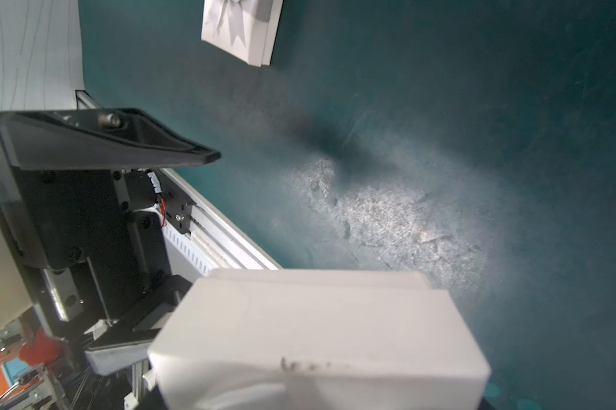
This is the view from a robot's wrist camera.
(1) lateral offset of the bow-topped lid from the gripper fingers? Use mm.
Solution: Left: 68 mm.
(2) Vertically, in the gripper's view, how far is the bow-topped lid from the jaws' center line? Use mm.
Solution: Up: 124 mm.
